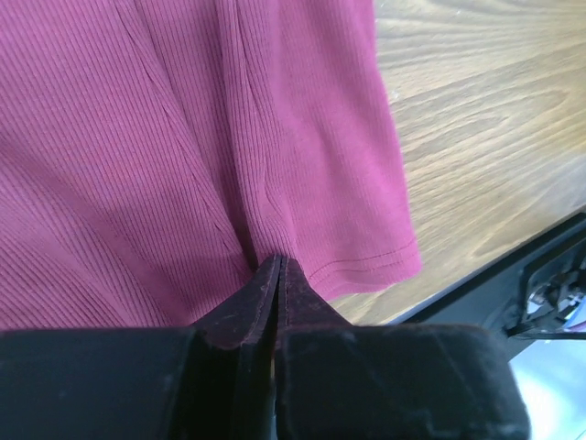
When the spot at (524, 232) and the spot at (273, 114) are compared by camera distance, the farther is the spot at (524, 232).
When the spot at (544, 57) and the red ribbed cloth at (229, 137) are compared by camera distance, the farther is the spot at (544, 57).
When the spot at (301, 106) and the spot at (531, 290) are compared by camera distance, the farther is the spot at (531, 290).
